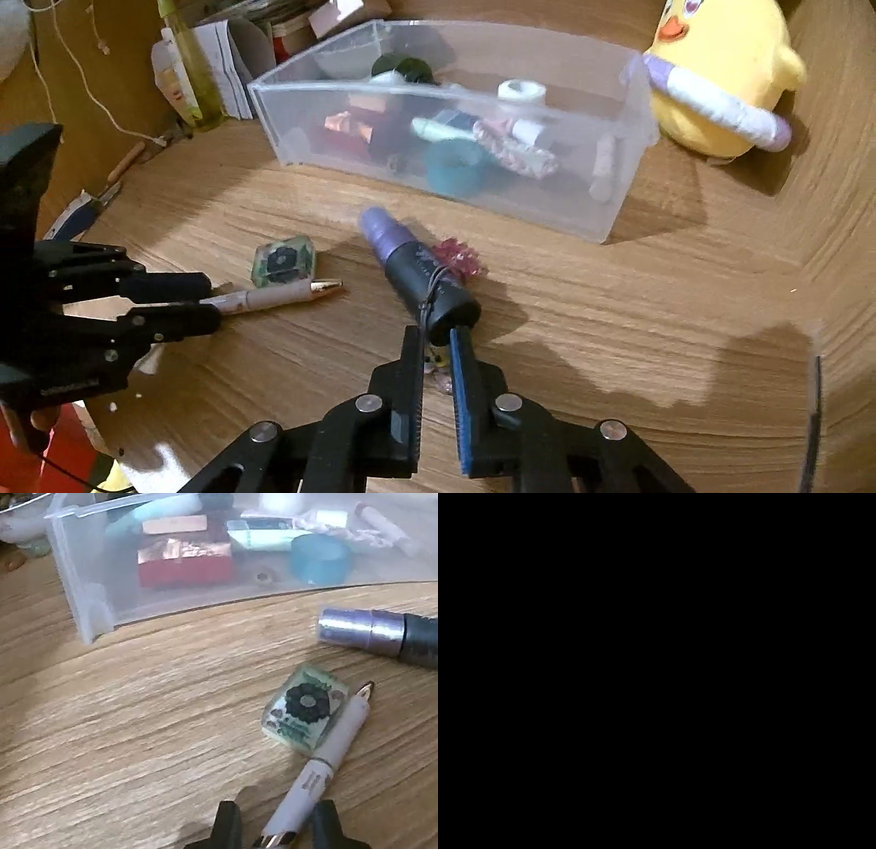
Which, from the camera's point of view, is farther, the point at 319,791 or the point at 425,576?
the point at 425,576

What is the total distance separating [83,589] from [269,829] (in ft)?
0.468

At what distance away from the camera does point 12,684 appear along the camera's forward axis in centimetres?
18.0

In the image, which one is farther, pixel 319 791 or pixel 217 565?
pixel 217 565

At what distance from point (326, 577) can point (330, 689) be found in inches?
3.72

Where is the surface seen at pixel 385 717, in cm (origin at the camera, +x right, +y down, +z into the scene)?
(7.6, 2.0, 15.4)

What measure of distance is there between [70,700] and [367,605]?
0.590ft

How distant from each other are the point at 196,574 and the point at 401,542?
131 mm

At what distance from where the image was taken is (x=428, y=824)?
0.117m

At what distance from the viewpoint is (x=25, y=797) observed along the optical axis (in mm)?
135

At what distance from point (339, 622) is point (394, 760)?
0.075m

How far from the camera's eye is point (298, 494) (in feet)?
0.541

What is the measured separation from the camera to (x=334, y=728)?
0.138 meters

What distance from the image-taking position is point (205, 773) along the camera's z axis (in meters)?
0.140

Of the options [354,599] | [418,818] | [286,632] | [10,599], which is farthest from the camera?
[10,599]

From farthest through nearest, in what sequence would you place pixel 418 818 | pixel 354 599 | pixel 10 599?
pixel 10 599, pixel 354 599, pixel 418 818

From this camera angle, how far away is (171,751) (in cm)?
14.8

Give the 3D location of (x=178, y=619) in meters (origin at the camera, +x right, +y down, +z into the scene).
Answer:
(-0.023, -0.030, 0.206)

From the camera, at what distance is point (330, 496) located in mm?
168

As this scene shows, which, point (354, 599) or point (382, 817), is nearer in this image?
point (382, 817)

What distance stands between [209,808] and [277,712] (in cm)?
4.7

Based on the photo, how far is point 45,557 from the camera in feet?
0.907

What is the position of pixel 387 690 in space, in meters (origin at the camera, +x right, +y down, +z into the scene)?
(0.082, 0.009, 0.165)
